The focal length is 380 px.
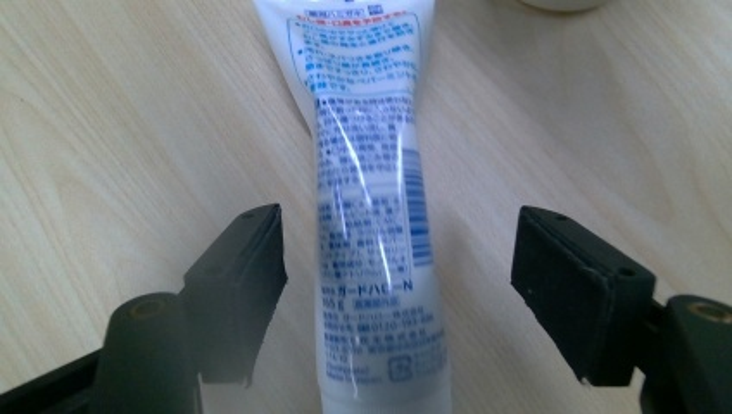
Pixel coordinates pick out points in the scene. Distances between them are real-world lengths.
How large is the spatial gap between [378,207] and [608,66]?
109mm

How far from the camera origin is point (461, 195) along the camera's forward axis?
5.39 inches

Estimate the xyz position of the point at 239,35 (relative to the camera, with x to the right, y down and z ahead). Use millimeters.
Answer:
(-47, -64, 140)

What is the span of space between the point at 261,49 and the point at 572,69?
4.56 inches

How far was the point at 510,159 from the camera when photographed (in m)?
0.14

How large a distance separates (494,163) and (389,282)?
6.9 centimetres

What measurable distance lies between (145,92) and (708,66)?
20.9 centimetres

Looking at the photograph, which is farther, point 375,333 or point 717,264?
point 717,264

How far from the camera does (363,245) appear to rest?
0.10m

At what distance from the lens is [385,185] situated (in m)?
0.10

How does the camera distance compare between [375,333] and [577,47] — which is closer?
[375,333]

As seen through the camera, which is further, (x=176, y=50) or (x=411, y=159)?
(x=176, y=50)

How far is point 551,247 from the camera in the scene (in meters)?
0.08

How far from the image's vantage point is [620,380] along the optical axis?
70 millimetres

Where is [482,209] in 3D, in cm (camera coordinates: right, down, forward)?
(4.3, 0.1, 13.7)

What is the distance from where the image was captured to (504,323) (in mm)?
135

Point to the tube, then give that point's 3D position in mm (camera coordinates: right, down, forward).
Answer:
(366, 171), at (0, -9, 100)

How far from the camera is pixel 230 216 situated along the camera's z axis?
13.8cm
